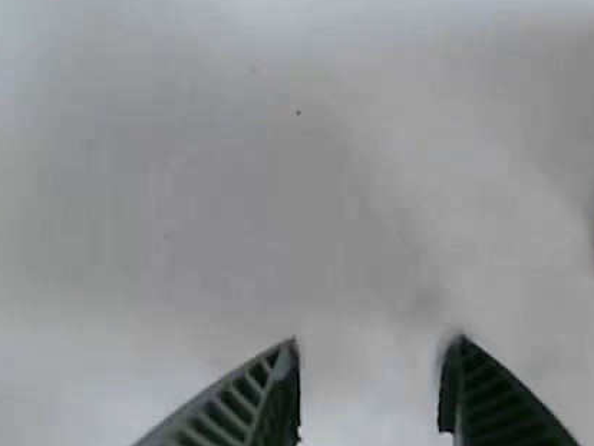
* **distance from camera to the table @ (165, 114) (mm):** 147
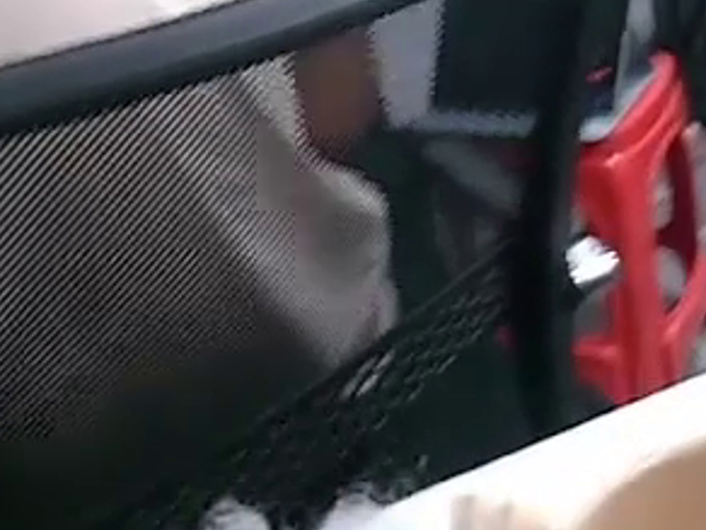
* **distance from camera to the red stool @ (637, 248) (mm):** 1032
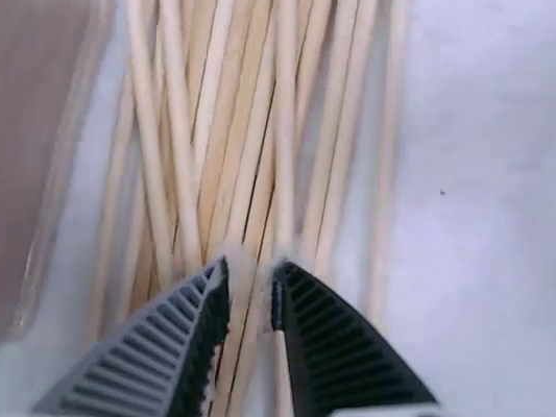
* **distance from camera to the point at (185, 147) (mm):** 141
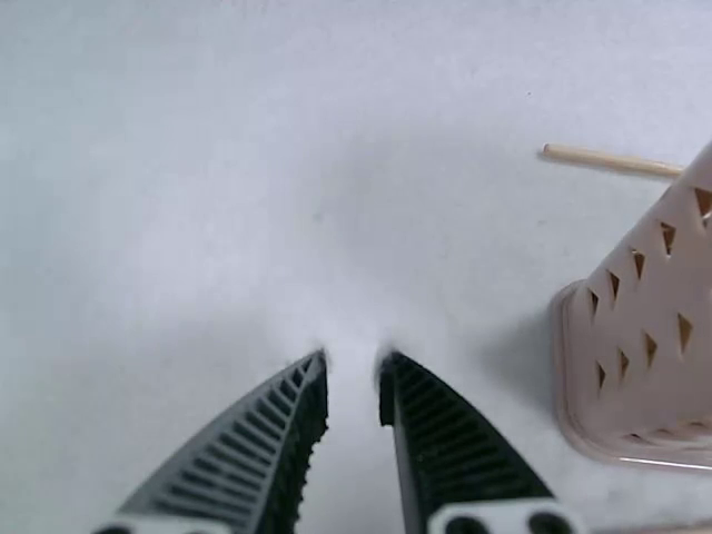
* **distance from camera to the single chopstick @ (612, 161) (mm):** 233
